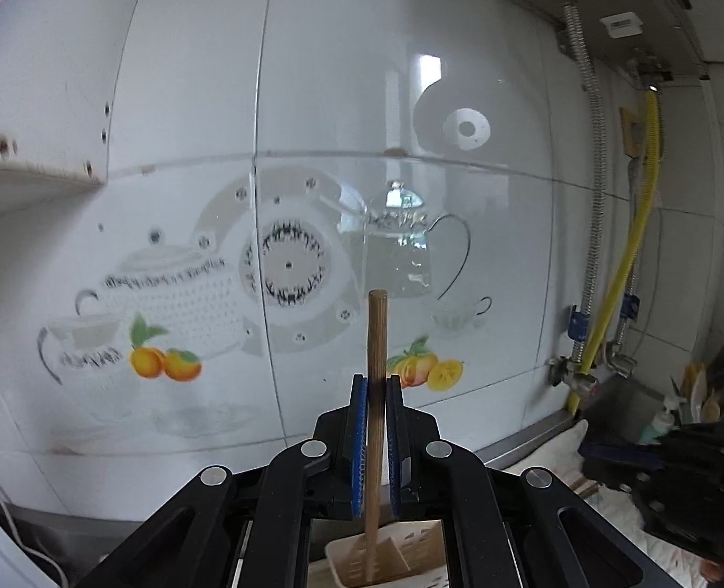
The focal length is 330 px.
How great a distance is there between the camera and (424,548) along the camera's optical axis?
267 millimetres

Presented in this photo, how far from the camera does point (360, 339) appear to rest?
0.946 ft

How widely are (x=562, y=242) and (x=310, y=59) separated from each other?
35.4 cm

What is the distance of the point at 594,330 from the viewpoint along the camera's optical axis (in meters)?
0.410

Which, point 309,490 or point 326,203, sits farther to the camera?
point 326,203

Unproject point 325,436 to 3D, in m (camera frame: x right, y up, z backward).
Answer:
(-0.011, -0.041, -0.087)

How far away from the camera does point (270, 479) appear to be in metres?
0.065

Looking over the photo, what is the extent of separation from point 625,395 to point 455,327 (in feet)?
1.673

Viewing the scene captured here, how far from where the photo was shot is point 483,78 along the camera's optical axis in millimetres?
267

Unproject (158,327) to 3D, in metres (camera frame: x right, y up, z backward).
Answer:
(-0.164, -0.025, -0.223)

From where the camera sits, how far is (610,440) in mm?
476

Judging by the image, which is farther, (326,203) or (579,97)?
(579,97)

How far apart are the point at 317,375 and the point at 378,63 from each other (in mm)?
283

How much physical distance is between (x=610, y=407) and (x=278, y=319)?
66.5cm

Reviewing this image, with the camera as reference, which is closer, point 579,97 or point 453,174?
point 453,174

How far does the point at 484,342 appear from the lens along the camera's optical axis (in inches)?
13.52

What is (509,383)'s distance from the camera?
378 millimetres

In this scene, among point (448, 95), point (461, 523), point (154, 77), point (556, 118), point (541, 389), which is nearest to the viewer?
point (461, 523)

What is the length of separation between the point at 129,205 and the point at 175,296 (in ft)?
0.267

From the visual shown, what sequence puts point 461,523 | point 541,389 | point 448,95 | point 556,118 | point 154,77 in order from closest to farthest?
point 461,523, point 154,77, point 448,95, point 556,118, point 541,389

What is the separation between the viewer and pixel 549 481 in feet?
0.194

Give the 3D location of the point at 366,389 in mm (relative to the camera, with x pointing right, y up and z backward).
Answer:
(2, -34, -113)

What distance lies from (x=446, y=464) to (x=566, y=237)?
1.287 feet
